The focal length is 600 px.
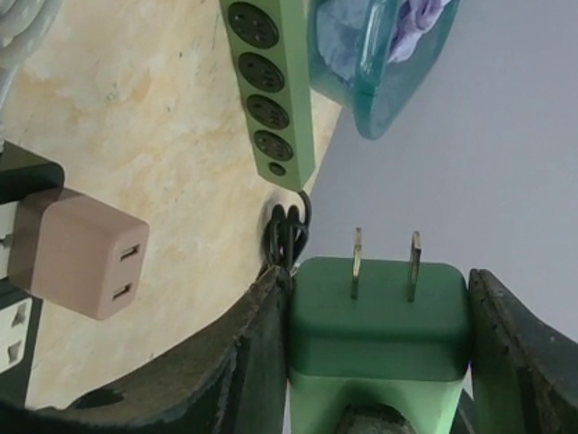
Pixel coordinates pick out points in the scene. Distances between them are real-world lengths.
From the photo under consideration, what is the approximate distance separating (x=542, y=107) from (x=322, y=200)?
0.326 m

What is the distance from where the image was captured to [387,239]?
2.667 ft

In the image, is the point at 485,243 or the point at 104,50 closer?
the point at 104,50

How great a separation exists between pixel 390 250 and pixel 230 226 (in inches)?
12.56

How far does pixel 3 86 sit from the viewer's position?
0.247 meters

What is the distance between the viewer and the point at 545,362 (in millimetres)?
82

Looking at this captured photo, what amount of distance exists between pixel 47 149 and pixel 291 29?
175 mm

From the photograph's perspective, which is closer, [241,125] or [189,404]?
[189,404]

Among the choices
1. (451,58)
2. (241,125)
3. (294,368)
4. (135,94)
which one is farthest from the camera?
(451,58)

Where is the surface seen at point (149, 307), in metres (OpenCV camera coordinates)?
(-0.101, 0.067, 0.467)

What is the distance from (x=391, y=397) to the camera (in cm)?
13.6

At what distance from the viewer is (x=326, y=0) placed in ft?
1.762

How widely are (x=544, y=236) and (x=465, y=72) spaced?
0.810ft

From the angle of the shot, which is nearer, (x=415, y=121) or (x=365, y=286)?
(x=365, y=286)

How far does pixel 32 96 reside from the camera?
0.281m

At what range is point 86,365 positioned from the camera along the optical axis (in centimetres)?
41.4

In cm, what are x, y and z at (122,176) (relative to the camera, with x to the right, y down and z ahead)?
(-9.6, -2.4, 37.1)

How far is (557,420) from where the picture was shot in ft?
0.218

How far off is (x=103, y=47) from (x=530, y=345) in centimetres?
27.6

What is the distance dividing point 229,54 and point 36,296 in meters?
0.236

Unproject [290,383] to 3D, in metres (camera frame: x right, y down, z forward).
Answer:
(0.001, 0.038, 0.138)

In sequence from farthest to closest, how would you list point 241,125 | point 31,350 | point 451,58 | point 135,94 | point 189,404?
point 451,58, point 241,125, point 135,94, point 31,350, point 189,404

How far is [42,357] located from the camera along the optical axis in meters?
0.364
